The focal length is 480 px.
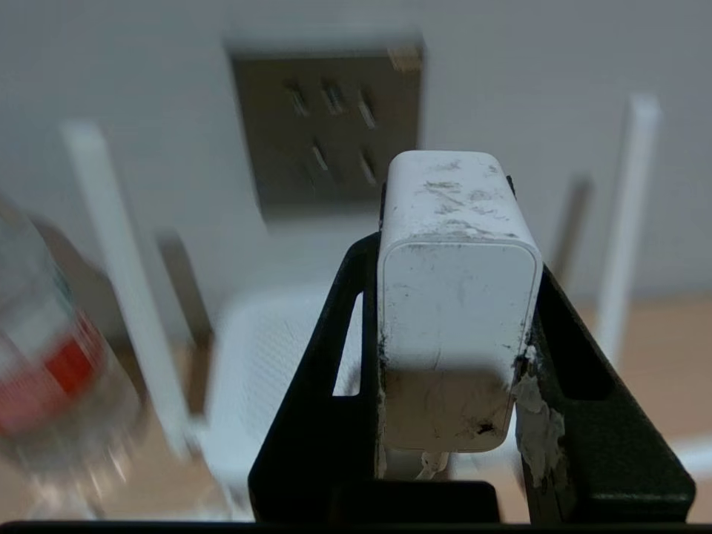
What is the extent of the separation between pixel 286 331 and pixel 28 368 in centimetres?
14.2

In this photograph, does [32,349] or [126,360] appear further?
[126,360]

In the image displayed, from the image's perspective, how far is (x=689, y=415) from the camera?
0.291m

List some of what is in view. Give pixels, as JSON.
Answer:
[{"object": "scuffed white cube", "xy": [455, 297]}]

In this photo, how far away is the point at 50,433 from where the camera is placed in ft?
0.794

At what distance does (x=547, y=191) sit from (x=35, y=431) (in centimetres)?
30.6

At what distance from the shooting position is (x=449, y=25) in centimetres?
23.4

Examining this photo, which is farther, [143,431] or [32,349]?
[143,431]

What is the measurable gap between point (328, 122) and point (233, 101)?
0.151 feet

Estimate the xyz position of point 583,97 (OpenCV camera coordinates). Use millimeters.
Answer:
(130, -97, 266)

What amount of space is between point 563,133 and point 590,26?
0.059 meters

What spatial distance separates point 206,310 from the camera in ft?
1.061

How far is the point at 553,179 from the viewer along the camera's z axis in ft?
0.973

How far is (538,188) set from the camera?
0.299m

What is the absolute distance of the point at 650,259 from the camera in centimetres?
35.1

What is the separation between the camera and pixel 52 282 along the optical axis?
21.4 centimetres

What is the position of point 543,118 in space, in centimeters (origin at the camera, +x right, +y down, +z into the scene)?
(10.8, -8.6, 27.0)
